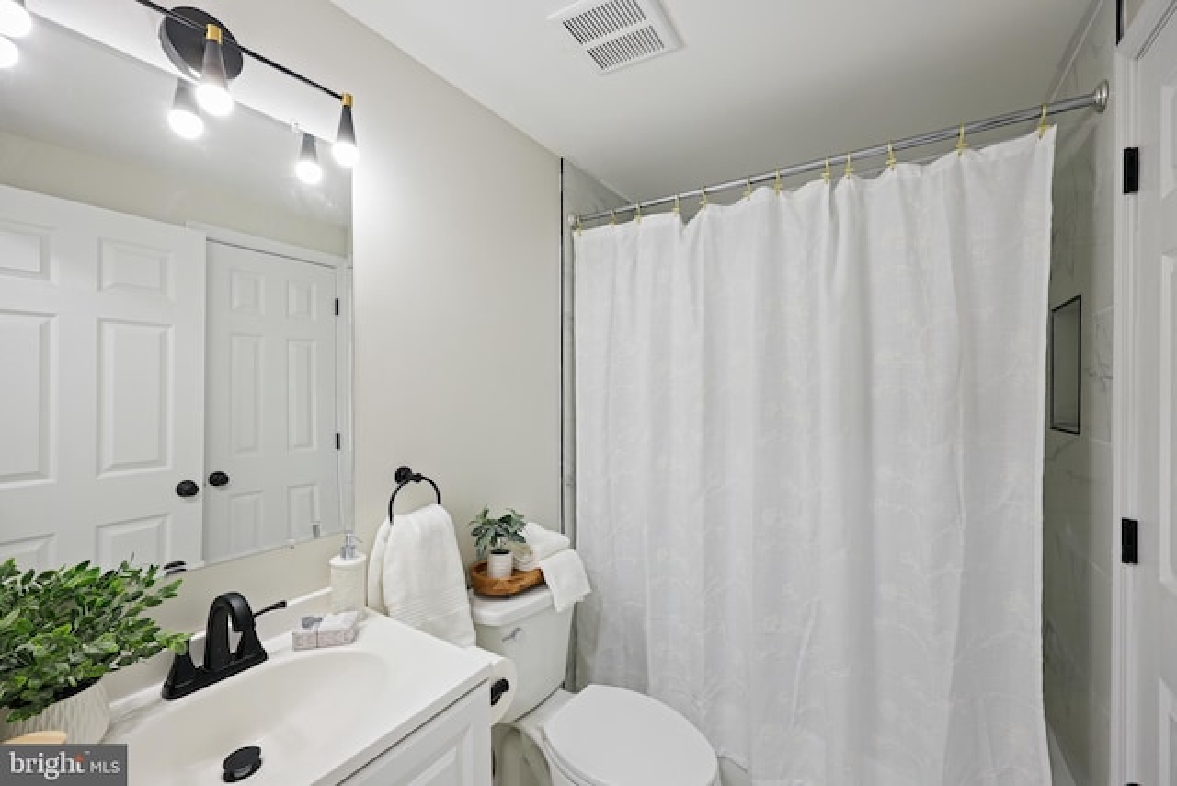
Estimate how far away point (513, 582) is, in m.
1.598
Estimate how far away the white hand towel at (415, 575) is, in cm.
138.5
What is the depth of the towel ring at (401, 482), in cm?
146.3
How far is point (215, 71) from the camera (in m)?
1.001
